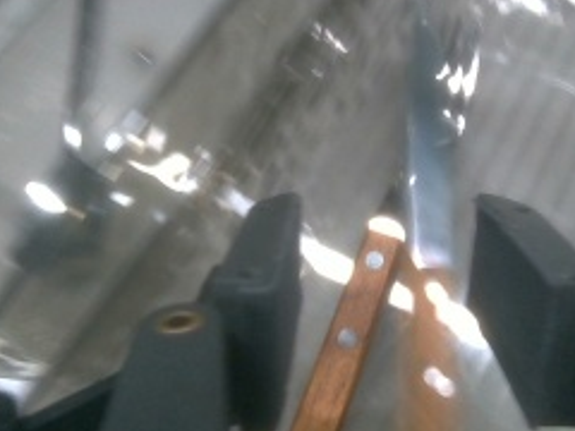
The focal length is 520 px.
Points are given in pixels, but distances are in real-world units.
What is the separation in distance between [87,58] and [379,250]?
0.169 m

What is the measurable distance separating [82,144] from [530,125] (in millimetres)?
195

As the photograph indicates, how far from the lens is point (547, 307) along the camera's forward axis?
68 mm

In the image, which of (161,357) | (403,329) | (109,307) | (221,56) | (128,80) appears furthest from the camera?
(128,80)

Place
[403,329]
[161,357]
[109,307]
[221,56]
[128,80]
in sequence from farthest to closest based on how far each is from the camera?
[128,80] → [109,307] → [403,329] → [221,56] → [161,357]

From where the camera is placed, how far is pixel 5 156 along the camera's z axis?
244mm

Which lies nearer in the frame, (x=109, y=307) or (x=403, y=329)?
(x=403, y=329)

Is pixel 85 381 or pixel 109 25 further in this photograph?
pixel 109 25

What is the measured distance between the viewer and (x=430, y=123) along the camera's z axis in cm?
21.3

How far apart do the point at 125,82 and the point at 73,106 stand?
0.026 m

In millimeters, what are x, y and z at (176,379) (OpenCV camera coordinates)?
(-12, 18, 60)

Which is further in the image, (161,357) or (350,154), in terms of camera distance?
(350,154)

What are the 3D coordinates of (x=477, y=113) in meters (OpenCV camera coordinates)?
(0.082, -0.044, 0.215)

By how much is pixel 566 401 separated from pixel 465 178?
144mm

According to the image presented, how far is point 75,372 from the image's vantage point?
0.665 ft

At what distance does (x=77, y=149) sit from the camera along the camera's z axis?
0.239m

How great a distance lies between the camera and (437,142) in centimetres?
21.0

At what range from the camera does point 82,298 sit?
0.213 m

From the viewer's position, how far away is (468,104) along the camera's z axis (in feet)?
0.714

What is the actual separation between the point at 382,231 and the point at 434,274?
0.091 ft

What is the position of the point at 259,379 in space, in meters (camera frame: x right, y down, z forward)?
(-0.004, 0.024, 0.077)

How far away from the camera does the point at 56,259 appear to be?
22.1 centimetres
